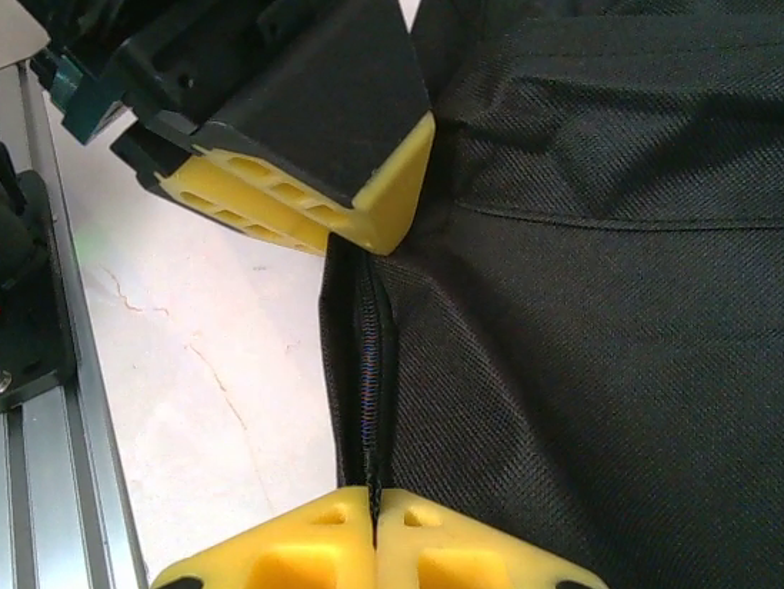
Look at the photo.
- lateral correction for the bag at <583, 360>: Right 64 mm
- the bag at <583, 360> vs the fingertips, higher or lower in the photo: Higher
